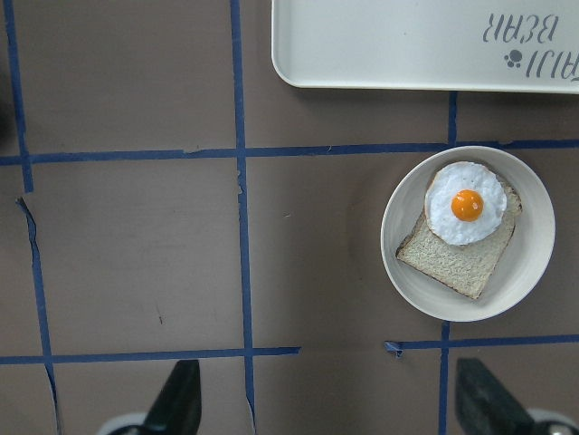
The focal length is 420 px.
Question: The spot at pixel (449, 325) — depth (metres)? No need to be exact.
Answer: The spot at pixel (449, 325) appears at a camera distance of 0.51 meters.

Question: Guess how far the spot at pixel (306, 202) is from the lens. In metres, please. No need to be exact.
Answer: The camera sees the spot at pixel (306, 202) at a depth of 0.49 meters.

Question: Estimate the camera's range to the spot at pixel (336, 312). In metres, please. No need to be exact.
Answer: The z-distance from the camera to the spot at pixel (336, 312) is 0.51 meters.

